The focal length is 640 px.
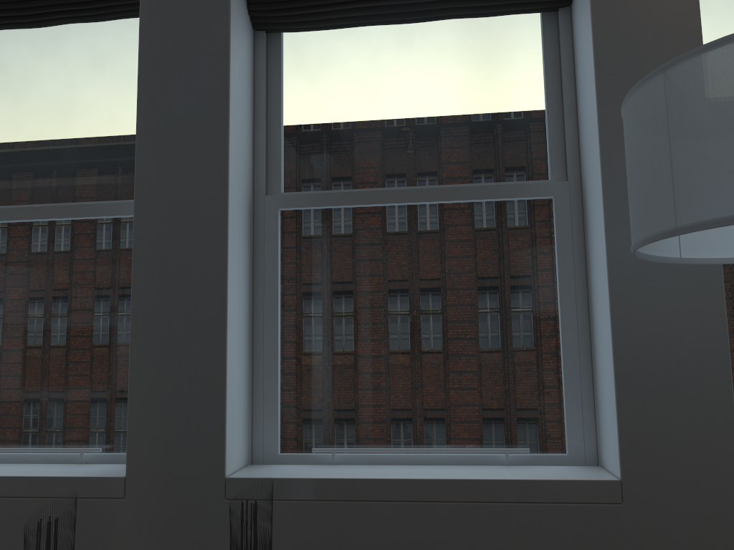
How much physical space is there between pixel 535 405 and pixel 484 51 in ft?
5.15

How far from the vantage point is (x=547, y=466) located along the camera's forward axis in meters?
2.51

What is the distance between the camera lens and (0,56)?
3158mm

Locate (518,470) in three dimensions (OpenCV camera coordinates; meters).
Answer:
(0.58, 0.75, 2.43)

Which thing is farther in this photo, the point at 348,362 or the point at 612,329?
the point at 348,362

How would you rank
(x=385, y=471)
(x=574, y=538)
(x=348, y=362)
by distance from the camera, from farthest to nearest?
(x=348, y=362)
(x=385, y=471)
(x=574, y=538)

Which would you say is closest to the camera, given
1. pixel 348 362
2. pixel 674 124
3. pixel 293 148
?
pixel 674 124

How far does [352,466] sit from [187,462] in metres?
0.65

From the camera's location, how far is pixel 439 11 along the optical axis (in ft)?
9.24

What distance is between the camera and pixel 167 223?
2.55 meters

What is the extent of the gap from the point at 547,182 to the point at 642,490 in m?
1.26

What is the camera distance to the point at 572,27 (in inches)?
109

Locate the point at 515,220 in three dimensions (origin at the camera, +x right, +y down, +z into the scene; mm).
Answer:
(635, -231, 2714)

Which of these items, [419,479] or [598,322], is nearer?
[419,479]

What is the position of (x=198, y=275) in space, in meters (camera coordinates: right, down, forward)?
(-0.66, 0.00, 2.50)

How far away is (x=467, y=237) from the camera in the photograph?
2729 mm

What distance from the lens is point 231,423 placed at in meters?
2.48

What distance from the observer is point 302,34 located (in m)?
2.98

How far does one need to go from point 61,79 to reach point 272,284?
1.49 m

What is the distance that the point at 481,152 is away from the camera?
280 cm

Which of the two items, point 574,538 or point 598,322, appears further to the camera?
point 598,322

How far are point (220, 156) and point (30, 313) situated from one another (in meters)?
1.22

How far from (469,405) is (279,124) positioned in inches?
59.6
